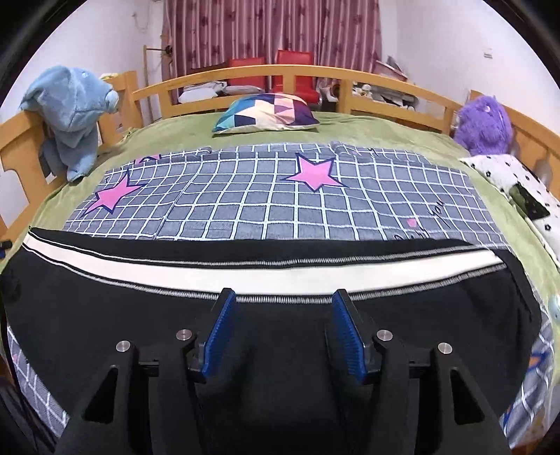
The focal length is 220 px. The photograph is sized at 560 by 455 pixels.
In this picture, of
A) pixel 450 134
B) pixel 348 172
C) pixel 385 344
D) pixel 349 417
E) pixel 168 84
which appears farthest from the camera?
pixel 450 134

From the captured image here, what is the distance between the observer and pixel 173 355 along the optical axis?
0.062m

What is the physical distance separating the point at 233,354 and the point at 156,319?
0.090 meters

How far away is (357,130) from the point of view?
0.723 m

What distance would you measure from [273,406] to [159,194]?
0.404m

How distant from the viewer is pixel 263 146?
53.2cm

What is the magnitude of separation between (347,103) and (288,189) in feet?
2.681

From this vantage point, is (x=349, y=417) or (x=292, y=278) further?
(x=292, y=278)

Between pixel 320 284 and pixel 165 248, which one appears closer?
pixel 320 284

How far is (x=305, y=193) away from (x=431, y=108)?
1.421 meters

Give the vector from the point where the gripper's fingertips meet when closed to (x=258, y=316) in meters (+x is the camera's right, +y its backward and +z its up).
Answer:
(-0.025, -0.059, -0.035)

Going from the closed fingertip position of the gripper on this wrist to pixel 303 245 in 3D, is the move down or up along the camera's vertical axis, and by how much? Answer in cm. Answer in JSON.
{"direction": "up", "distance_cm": 2.9}

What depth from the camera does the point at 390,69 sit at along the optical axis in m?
1.354

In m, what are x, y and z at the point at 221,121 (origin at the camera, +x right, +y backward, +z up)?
(-0.218, -0.642, 0.401)

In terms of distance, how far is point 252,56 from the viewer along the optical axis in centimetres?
157.6

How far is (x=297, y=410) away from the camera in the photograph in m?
0.120

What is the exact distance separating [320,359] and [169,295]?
162 millimetres

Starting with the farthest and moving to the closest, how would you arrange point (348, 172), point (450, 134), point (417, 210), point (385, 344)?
point (450, 134), point (348, 172), point (417, 210), point (385, 344)

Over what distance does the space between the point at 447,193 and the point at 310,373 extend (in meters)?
0.454

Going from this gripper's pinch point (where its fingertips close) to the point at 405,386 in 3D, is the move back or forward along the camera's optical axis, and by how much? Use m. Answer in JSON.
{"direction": "back", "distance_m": 0.082}

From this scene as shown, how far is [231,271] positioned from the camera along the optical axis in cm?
22.3

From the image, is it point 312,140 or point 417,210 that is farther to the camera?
point 312,140

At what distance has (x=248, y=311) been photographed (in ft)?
0.626

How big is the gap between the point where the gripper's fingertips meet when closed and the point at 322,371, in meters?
0.076

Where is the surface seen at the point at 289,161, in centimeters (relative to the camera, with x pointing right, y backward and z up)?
(1.2, -43.1, 16.2)

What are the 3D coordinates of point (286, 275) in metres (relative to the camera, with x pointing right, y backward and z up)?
(0.002, -0.219, -0.037)

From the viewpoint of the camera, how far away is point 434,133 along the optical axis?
0.870 meters
